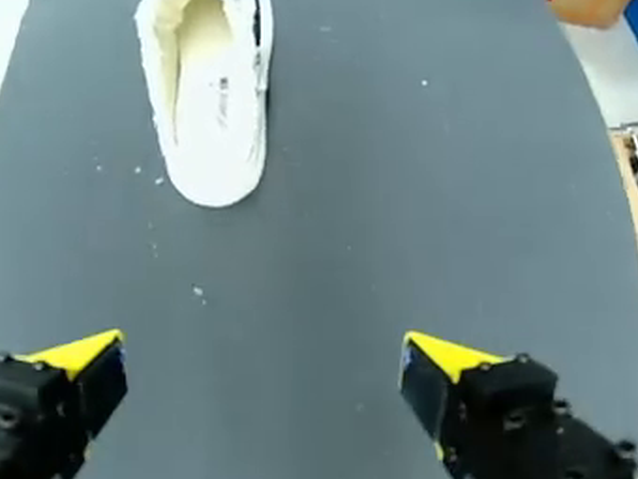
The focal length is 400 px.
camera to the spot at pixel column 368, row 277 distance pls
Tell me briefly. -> Depth: 12.0 inches.
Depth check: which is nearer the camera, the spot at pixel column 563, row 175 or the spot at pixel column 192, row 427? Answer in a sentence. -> The spot at pixel column 192, row 427 is nearer the lens.
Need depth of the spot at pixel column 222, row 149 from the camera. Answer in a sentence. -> It's roughly 11.5 inches from the lens.
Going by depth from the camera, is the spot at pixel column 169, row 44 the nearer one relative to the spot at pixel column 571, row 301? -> Yes
